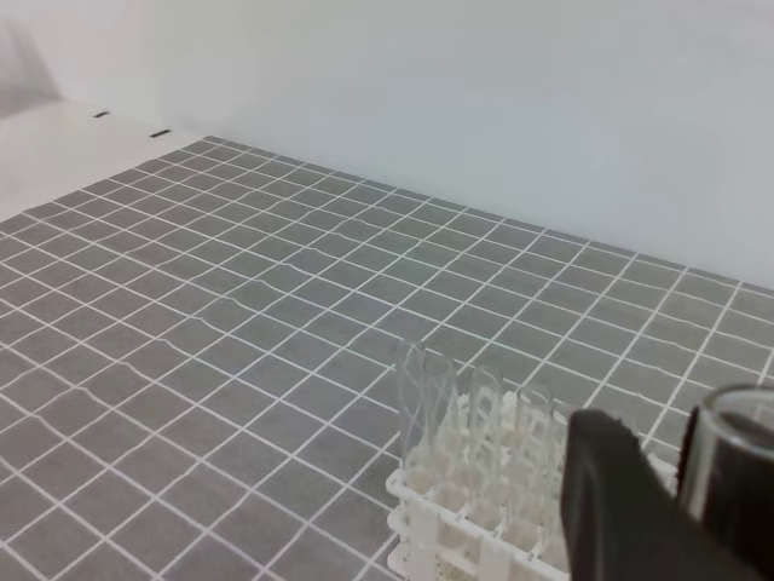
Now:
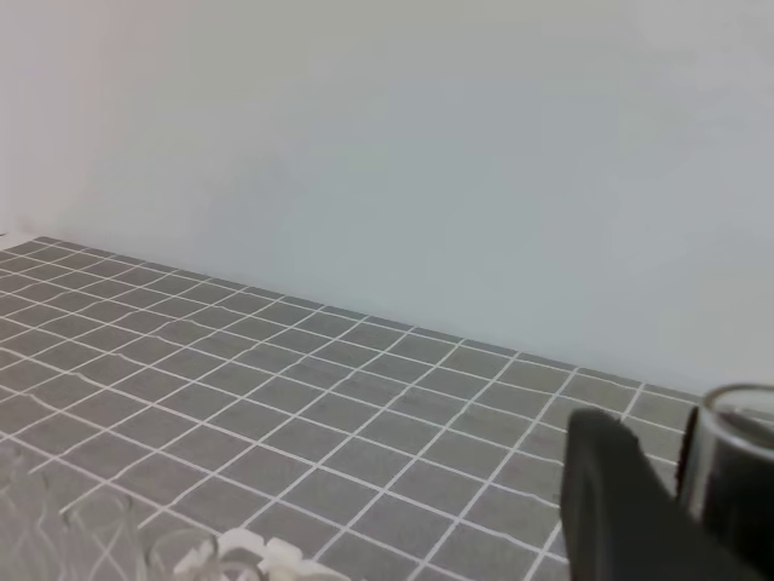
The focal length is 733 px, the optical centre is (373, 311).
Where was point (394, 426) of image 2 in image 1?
[543, 313]
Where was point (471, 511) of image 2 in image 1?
[611, 377]
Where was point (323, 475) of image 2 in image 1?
[496, 348]
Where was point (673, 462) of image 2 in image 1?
[763, 346]
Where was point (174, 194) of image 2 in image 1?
[335, 106]
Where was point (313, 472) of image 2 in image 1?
[489, 346]
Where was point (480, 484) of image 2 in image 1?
[616, 358]
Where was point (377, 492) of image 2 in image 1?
[539, 361]
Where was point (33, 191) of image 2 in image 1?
[201, 96]
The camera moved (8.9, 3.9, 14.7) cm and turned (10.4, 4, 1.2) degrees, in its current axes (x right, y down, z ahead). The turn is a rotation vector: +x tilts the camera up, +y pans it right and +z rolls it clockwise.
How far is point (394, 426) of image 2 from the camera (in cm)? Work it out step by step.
Same point in image 1: (543, 313)
Lens distortion: small
Corrected for the turn = (543, 313) rotated by (-10.4, -4, -1.2) degrees = (493, 444)
Shift in x = 493 − 394 = 99 px
Pixels from centre = 493 − 373 = 120 px
Depth = (focal length × move right − pixels from centre × move ahead) ÷ shift = (733 × 8.9 − 120 × 14.7) ÷ 99 = (6523.7 − 1764) ÷ 99 = 4759.7 ÷ 99 = 48.1 cm
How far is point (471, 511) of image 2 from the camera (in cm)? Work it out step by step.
Same point in image 1: (611, 377)
Lens distortion: small
Corrected for the turn = (611, 377) rotated by (-10.4, -4, -1.2) degrees = (565, 508)
Shift in x = 565 − 471 = 94 px
Pixels from centre = 565 − 373 = 192 px
Depth = (focal length × move right − pixels from centre × move ahead) ÷ shift = (733 × 8.9 − 192 × 14.7) ÷ 94 = (6523.7 − 2822.4) ÷ 94 = 3701.3 ÷ 94 = 39.4 cm
